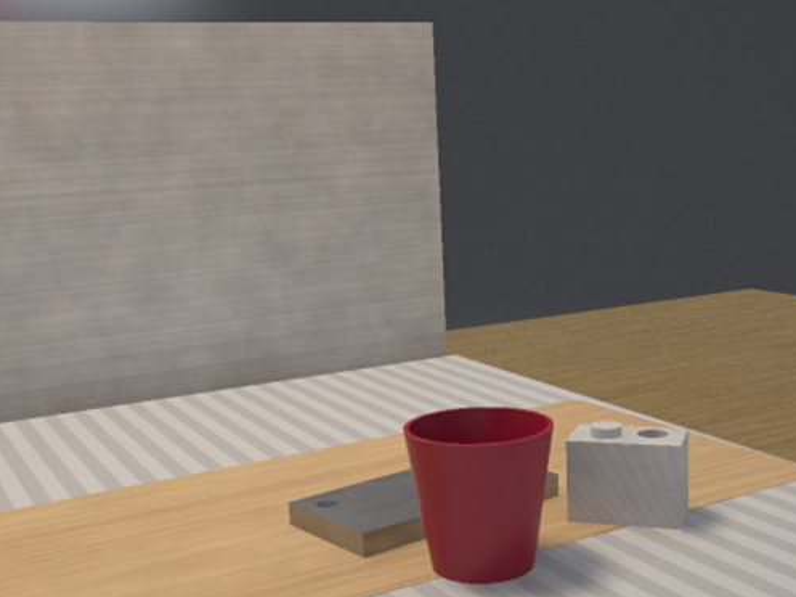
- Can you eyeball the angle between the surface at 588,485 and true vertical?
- approx. 0°
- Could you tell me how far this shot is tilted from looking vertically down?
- approx. 81°
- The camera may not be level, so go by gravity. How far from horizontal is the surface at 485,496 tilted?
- approx. 81°
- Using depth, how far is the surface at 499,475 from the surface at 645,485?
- approx. 0.140 m
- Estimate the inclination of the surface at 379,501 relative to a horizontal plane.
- approx. 0°
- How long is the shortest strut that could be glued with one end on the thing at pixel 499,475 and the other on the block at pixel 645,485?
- approx. 0.050 m
